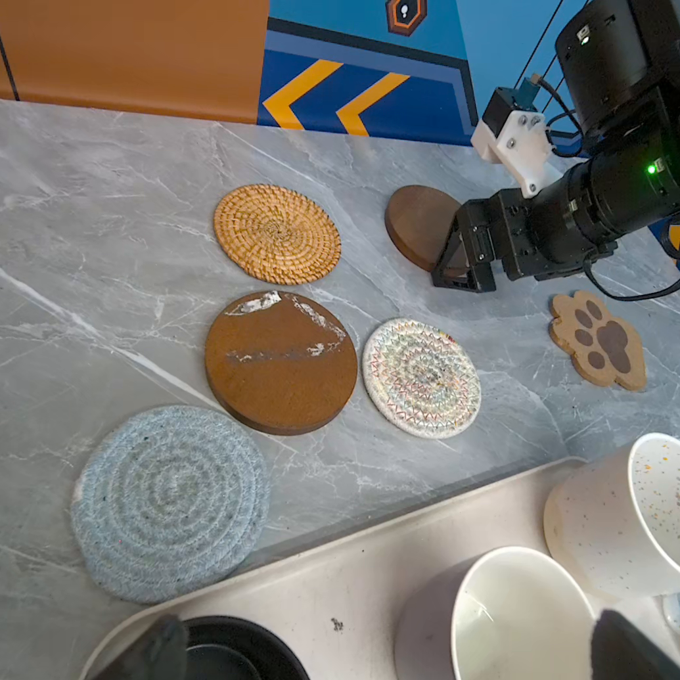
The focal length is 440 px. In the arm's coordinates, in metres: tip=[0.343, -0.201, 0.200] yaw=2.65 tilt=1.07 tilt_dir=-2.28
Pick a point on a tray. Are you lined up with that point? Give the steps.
Tray: pixel (325, 598)
Where the gripper would land, going straight down: (299, 662)
Gap right in the image ≈ 0.033 m
Gap up in the image ≈ 0.034 m
Image right, in the arm's axes = (cos(yaw), sin(yaw)) = (cos(2.65), sin(2.65)) = (-0.882, 0.472)
Image up, in the arm's axes = (-sin(yaw), cos(yaw)) = (-0.472, -0.882)
Move = gap right × image right + gap up × image up = 0.033 × (-0.882, 0.472) + 0.034 × (-0.472, -0.882) = (-0.045, -0.014) m
New position = tip + move = (0.343, -0.201) + (-0.045, -0.014) = (0.298, -0.215) m
Distance to move = √((-0.045)² + (-0.014)²) = 0.047 m
Lined up (within 0.02 m)? 0.047 ≥ 0.02, so no
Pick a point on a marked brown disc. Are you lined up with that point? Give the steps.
Marked brown disc: pixel (282, 359)
Where the gripper would land, going straight down: (299, 662)
Gap right in the image ≈ -0.013 m
Gap up in the image ≈ 0.180 m
Image right, in the arm's axes = (cos(yaw), sin(yaw)) = (cos(2.65), sin(2.65)) = (-0.882, 0.472)
Image up, in the arm's axes = (-sin(yaw), cos(yaw)) = (-0.472, -0.882)
Move = gap right × image right + gap up × image up = -0.013 × (-0.882, 0.472) + 0.180 × (-0.472, -0.882) = (-0.073, -0.165) m
New position = tip + move = (0.343, -0.201) + (-0.073, -0.165) = (0.270, -0.366) m
Distance to move = √((-0.073)² + (-0.165)²) = 0.180 m
Lined up (within 0.02 m)? 0.180 ≥ 0.02, so no
